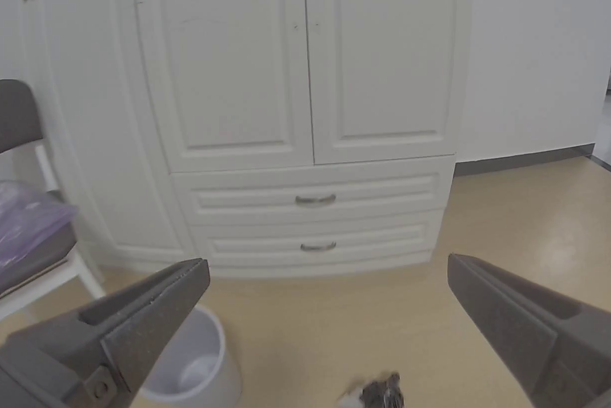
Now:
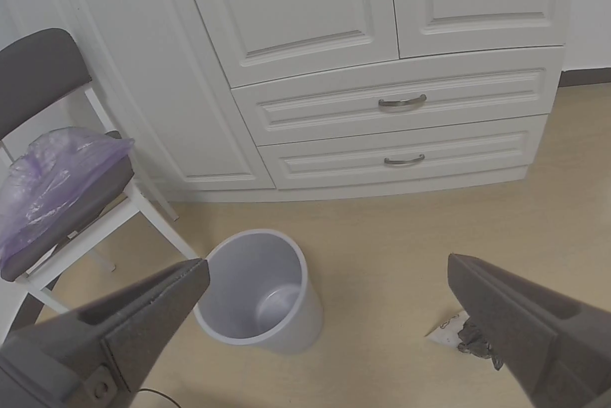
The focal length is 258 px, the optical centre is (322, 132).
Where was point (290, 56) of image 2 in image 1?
[223, 154]
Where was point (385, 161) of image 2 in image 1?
[301, 247]
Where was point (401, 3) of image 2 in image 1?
[317, 122]
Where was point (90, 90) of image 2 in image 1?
[40, 146]
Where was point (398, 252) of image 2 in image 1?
[312, 328]
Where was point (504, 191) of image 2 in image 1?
[411, 272]
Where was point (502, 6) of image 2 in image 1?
[401, 126]
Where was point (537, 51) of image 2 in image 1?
[431, 160]
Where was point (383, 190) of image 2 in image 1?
[301, 271]
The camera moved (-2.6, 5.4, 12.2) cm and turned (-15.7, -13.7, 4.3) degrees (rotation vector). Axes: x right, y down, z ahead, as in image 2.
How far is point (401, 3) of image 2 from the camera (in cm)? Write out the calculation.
In image 1: (317, 122)
Lens distortion: too large to triangulate
Depth ≈ 45.2 cm
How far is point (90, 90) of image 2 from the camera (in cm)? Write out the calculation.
In image 1: (40, 146)
Lens distortion: too large to triangulate
Depth ≈ 59.3 cm
